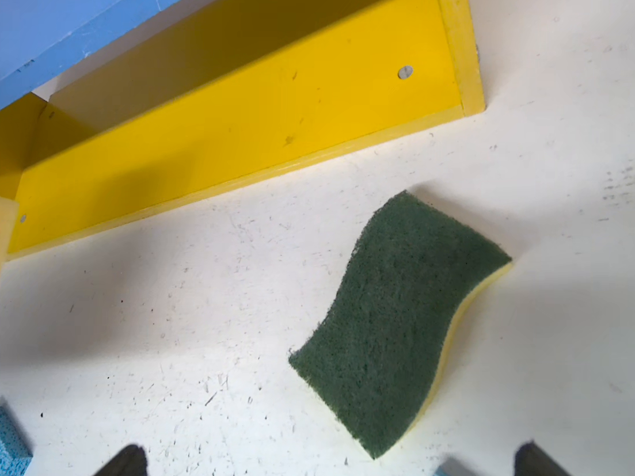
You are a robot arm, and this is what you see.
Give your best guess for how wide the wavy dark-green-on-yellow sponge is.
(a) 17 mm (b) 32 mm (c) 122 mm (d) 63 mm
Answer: d
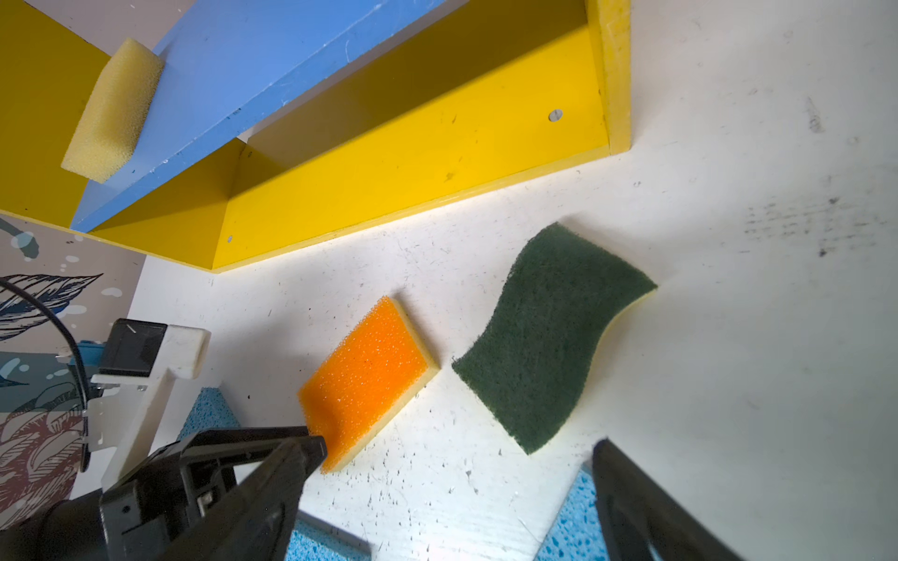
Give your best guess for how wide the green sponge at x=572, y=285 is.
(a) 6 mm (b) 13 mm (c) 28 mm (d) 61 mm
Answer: d
